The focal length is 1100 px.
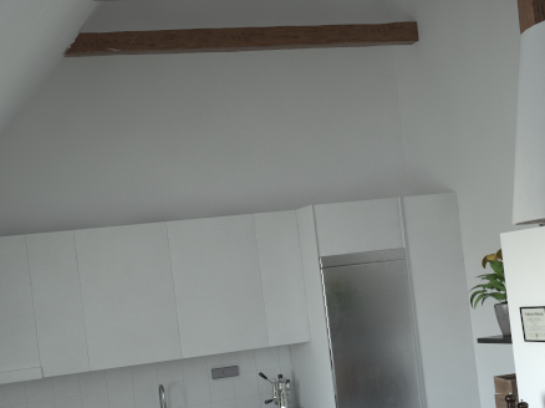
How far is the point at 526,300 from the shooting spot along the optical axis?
5594 mm

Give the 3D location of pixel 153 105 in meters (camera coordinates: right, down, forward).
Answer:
(-0.82, -0.68, 7.81)

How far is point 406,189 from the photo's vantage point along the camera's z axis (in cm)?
832

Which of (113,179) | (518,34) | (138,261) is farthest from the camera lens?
(113,179)

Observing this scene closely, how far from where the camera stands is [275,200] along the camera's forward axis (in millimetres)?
8000

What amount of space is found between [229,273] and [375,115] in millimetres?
1808

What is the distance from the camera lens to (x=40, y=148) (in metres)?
7.54

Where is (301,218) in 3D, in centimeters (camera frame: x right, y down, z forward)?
(20, 10, 745)

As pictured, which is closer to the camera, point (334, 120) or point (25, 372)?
point (25, 372)

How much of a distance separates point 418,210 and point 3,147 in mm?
2813

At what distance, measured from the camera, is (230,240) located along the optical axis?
24.2 ft

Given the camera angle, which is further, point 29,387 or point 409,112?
point 409,112

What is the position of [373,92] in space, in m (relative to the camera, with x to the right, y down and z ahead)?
(0.76, -0.83, 8.32)

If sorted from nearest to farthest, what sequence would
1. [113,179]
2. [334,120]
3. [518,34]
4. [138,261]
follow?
[518,34] → [138,261] → [113,179] → [334,120]

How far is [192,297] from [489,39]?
2.54m

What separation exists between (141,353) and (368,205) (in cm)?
180

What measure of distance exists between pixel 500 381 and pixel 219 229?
225 centimetres

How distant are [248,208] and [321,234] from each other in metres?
0.84

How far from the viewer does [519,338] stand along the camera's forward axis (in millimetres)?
5692

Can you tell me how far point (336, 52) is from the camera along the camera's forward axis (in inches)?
325

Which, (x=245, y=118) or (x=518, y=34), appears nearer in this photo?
(x=518, y=34)

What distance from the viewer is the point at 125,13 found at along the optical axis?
781cm

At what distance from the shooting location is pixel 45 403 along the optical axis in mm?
7357
